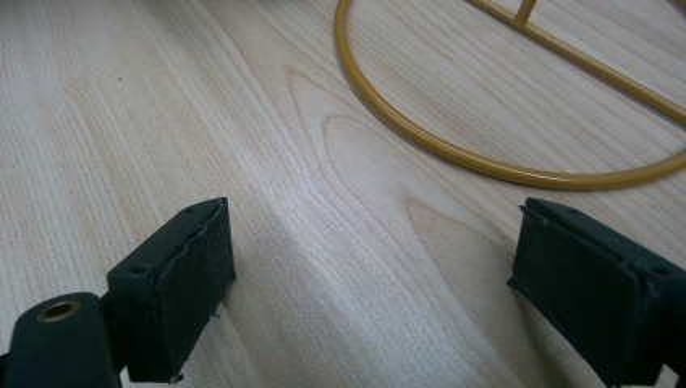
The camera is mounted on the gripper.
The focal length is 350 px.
What's the camera depth reading for the spot at pixel (203, 181)?
1) 69 mm 2) 131 mm 3) 36 mm
Answer: 2)
If I'm looking through this camera, how far away is the spot at pixel (503, 128)?
1) 142 mm 2) 240 mm 3) 694 mm 4) 408 mm
Answer: 1)
Could you estimate how far the spot at pixel (466, 295) is from the camera?
1) 109 mm 2) 70 mm 3) 45 mm
Answer: 1)
Order the spot at pixel (334, 26) and the spot at pixel (160, 217) by distance to the camera: which is closest?
1) the spot at pixel (334, 26) 2) the spot at pixel (160, 217)
Answer: 2)
Need depth of the spot at pixel (296, 301) from the camera.
1) 71 mm 2) 110 mm
Answer: 2)
Is it more than 90 mm from the camera to the spot at pixel (313, 256)?
1) No 2) Yes
Answer: 2)
Can you estimate how far the spot at pixel (296, 301) is from the spot at pixel (503, 128)?
1) 173 mm 2) 105 mm
Answer: 2)
Between the spot at pixel (313, 256) and the spot at pixel (466, 295), how far is it?
1) 24 mm 2) 16 mm 3) 50 mm 4) 34 mm
Answer: 3)
